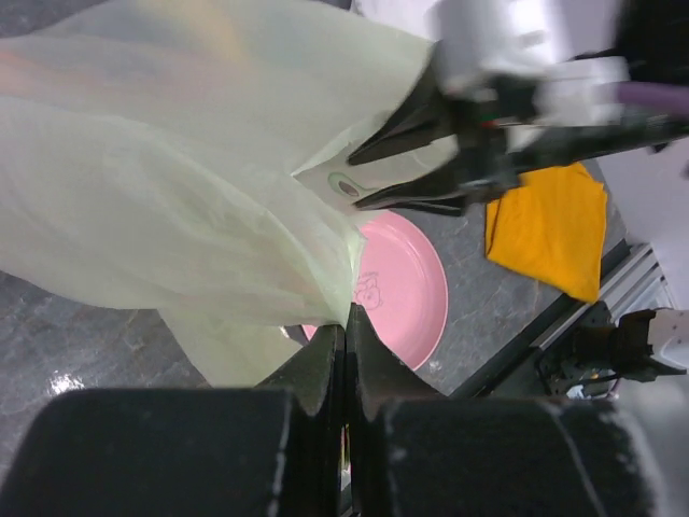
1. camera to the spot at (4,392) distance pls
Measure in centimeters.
33.8 centimeters.
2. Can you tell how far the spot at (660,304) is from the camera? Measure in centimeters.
79.7 centimeters.
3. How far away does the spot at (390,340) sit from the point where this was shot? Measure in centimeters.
50.5 centimeters.
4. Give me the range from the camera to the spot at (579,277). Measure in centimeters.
67.3 centimeters.
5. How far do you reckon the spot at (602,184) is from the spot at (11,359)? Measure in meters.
0.857 meters.
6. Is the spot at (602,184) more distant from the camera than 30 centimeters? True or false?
True.
